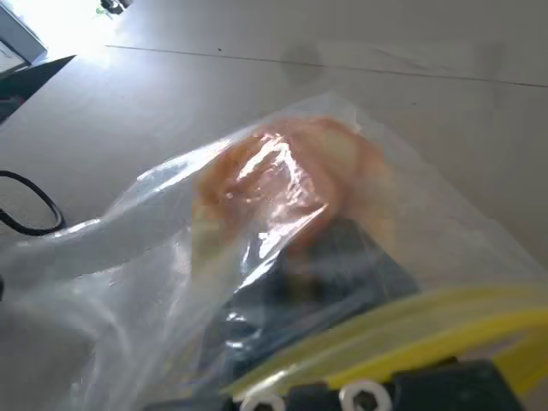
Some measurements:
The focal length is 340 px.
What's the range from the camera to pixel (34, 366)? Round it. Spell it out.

twenty centimetres

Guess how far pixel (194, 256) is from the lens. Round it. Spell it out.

nineteen centimetres

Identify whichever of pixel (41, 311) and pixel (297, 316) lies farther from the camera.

pixel (41, 311)

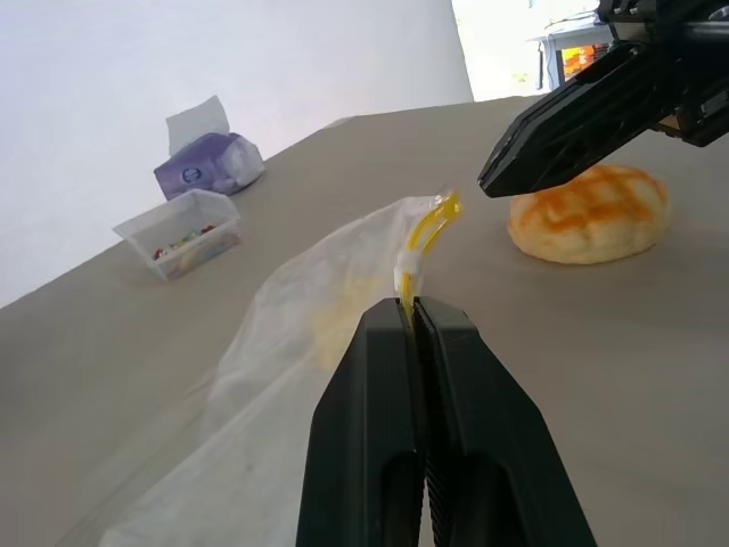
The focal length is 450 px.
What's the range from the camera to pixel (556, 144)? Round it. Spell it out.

sixteen centimetres

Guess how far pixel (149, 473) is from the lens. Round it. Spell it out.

twenty-two centimetres

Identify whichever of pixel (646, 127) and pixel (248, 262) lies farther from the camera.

pixel (248, 262)

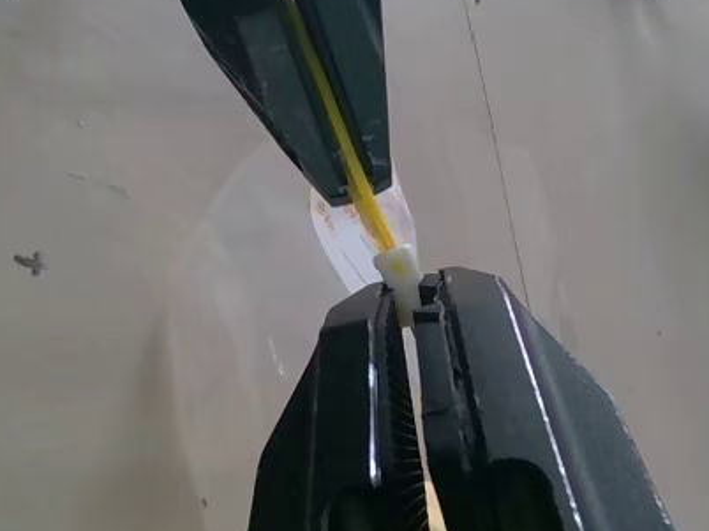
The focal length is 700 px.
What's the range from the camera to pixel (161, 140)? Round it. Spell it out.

twenty-five centimetres

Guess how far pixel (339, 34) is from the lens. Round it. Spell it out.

twelve centimetres

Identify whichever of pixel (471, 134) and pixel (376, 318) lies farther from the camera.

pixel (471, 134)

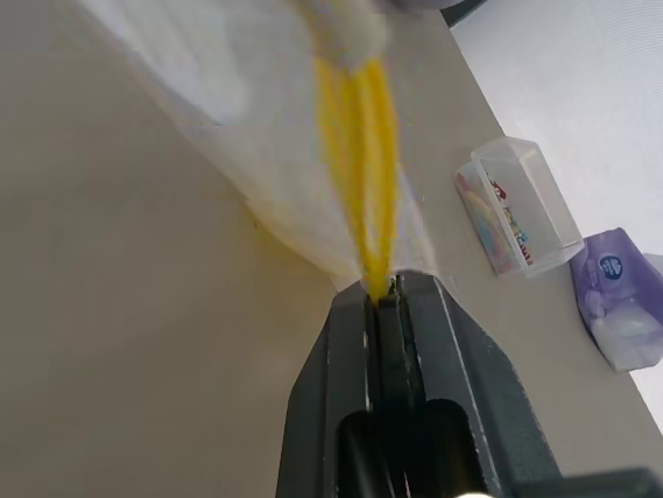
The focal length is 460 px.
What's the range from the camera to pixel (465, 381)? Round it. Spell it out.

six centimetres

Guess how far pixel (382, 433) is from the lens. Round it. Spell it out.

six centimetres

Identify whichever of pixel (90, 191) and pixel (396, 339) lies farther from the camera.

pixel (90, 191)

